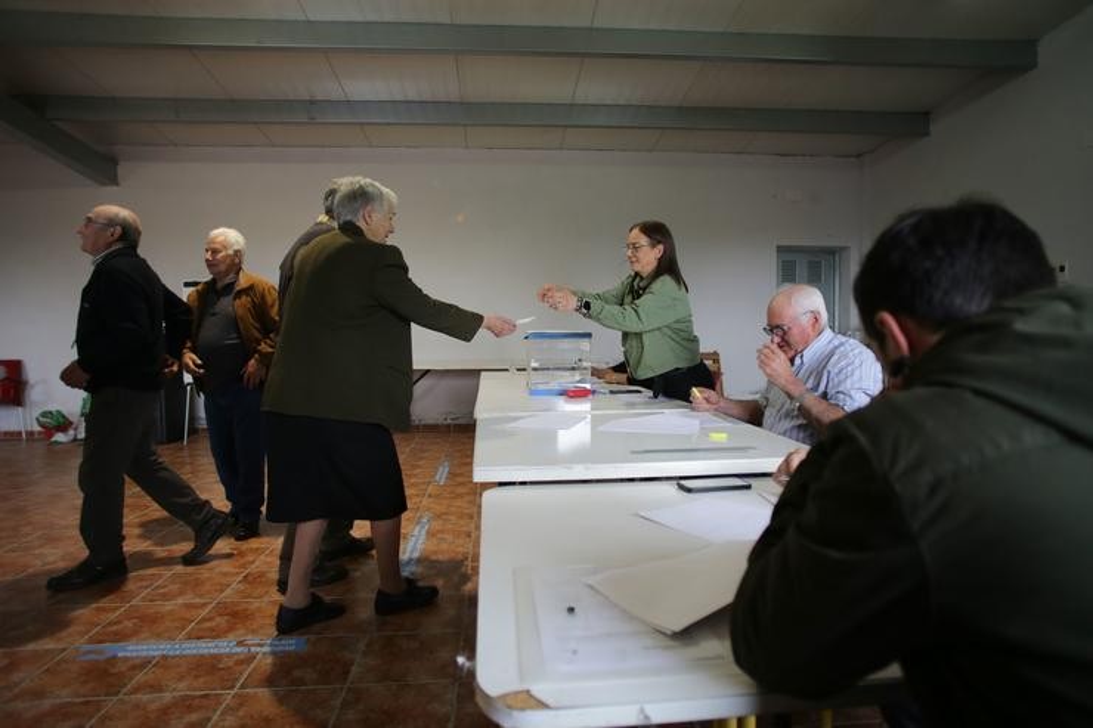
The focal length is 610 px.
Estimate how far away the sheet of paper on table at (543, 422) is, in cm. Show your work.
Opposite edges: (511, 421), (585, 421)
True span ≈ 22.7 cm
Span in pixels = 585 - 511 = 74 px
Depth = focal length × true span / span in pixels = 610 × 22.7 / 74 = 187.1 cm
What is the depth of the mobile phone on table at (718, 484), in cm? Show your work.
Opposite edges: (676, 487), (751, 483)
True span ≈ 15.5 cm
Span in pixels = √((751 - 676)² + (487 - 483)²) = 75 px
Depth = focal length × true span / span in pixels = 610 × 15.5 / 75 = 126.1 cm
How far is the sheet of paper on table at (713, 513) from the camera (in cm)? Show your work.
Opposite edges: (638, 513), (771, 512)
True span ≈ 23.4 cm
Span in pixels = √((771 - 638)² + (513 - 512)²) = 133 px
Depth = focal length × true span / span in pixels = 610 × 23.4 / 133 = 107.3 cm
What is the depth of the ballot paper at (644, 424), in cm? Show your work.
Opposite edges: (603, 424), (700, 423)
True span ≈ 28.8 cm
Span in pixels = √((700 - 603)² + (424 - 423)²) = 97 px
Depth = focal length × true span / span in pixels = 610 × 28.8 / 97 = 181.1 cm
